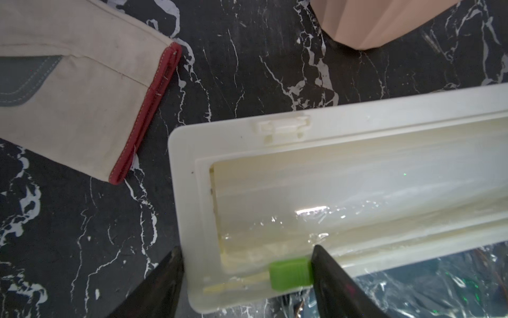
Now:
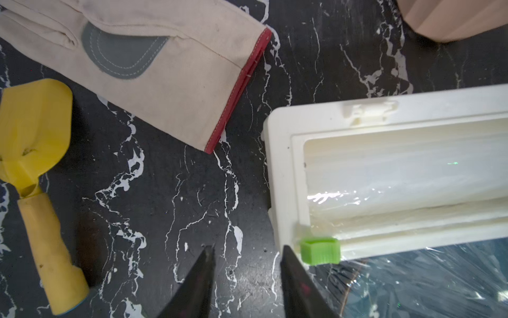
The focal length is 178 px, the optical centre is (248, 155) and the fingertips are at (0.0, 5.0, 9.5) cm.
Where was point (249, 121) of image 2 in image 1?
[164, 143]
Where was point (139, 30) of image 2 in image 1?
[20, 50]
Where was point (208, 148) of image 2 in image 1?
[112, 179]
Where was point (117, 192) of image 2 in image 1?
[8, 239]
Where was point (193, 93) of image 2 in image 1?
[93, 117]
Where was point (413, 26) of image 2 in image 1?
[331, 35]
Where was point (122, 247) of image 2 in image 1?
[17, 305]
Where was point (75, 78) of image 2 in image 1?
out of view
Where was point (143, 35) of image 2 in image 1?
[28, 55]
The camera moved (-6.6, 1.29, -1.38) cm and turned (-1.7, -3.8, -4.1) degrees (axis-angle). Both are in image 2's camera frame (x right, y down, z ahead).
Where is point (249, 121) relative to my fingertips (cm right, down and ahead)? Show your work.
In image 1: (164, 143)
Lens distortion: small
Without the rotation = (164, 143) rotated by (1.7, 3.8, 4.1) degrees = (179, 133)
Disparity in x = 179 − 249 = -70 px
Pixels from centre = 179 − 248 = -69 px
Depth = (focal length × move right − pixels from centre × move ahead) / disparity = (178 × (-6.6) − (-69) × (-1.38)) / (-70) = (-1174.8 − 95.22) / (-70) = -1270.02 / (-70) = 18.1 cm
Right of the camera ≈ 0.1 cm
Down from the camera ≈ -3.3 cm
From the fingertips = (right, down, depth) − fingertips = (0.1, -3.3, 18.1) − (0.0, 5.0, 9.5) = (0.1, -8.3, 8.6) cm
Would the fingertips close on that exact spot? no
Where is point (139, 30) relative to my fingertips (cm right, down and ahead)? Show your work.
In image 1: (20, 50)
Lens distortion: small
Without the rotation = (20, 50) rotated by (1.7, 3.8, 4.1) degrees = (53, 36)
Disparity in x = 53 − 139 = -86 px
Pixels from centre = 53 − 248 = -195 px
Depth = (focal length × move right − pixels from centre × move ahead) / disparity = (178 × (-6.6) − (-195) × (-1.38)) / (-86) = (-1174.8 − 269.1) / (-86) = -1443.9 / (-86) = 16.8 cm
Right of the camera ≈ -10.4 cm
Down from the camera ≈ -11.2 cm
From the fingertips = (right, down, depth) − fingertips = (-10.4, -11.2, 16.8) − (0.0, 5.0, 9.5) = (-10.4, -16.2, 7.3) cm
Would the fingertips close on that exact spot? no
